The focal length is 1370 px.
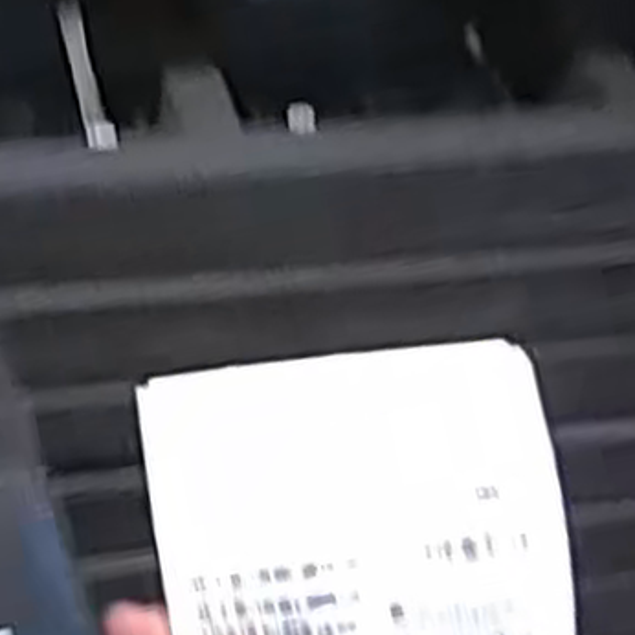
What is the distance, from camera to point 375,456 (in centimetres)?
28.8

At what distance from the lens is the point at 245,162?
1.126 feet

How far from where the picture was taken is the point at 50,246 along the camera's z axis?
1.068 ft

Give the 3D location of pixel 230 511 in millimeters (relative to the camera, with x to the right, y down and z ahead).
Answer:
(-18, 40, 282)

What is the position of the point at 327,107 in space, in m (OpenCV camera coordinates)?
(0.003, -0.059, 0.383)

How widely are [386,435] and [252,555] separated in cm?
3.7

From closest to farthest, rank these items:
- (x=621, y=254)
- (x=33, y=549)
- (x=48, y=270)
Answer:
(x=33, y=549), (x=48, y=270), (x=621, y=254)

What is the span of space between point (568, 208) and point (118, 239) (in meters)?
0.118

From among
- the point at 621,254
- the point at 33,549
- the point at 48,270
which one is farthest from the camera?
the point at 621,254

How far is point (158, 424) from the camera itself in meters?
0.280

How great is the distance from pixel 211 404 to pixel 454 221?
0.099 metres

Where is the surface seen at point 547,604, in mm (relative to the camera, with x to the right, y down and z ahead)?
(48, 60, 293)

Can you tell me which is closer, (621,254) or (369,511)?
(369,511)

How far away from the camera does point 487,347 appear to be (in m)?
0.304

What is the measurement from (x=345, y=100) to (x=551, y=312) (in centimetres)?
8.2

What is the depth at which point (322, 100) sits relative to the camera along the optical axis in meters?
0.388

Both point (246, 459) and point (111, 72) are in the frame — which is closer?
point (246, 459)

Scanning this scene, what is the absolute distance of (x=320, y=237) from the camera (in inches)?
13.79

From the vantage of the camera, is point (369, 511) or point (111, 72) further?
point (111, 72)

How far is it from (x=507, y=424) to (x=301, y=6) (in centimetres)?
18.5

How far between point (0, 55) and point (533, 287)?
0.527 ft

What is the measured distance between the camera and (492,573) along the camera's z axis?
290 millimetres

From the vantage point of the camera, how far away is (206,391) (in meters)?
0.285
